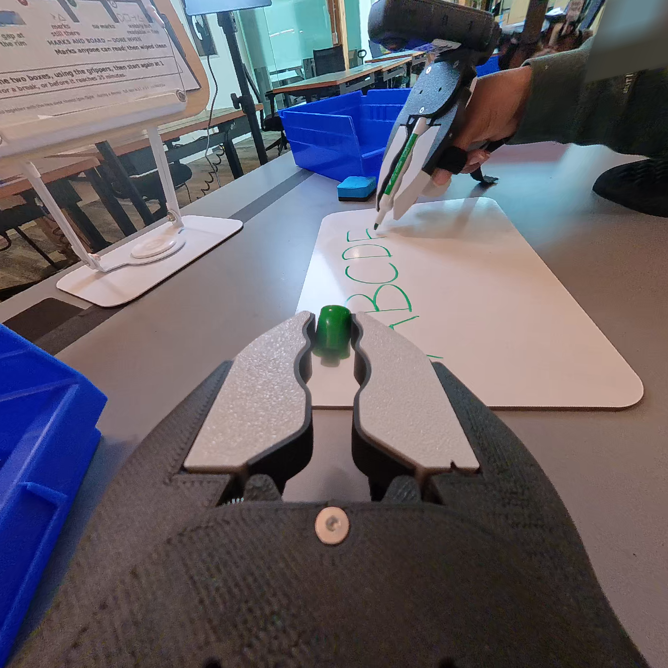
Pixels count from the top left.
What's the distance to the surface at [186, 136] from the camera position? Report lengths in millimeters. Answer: About 2071 mm.
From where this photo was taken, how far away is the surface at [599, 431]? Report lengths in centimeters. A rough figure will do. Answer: About 15 cm.
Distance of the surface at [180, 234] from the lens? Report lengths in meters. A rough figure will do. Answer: About 0.44 m.
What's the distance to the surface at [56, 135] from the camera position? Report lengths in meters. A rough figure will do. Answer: About 0.25 m.
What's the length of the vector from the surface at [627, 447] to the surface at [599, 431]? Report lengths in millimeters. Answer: About 12 mm.
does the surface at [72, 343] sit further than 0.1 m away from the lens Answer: Yes.
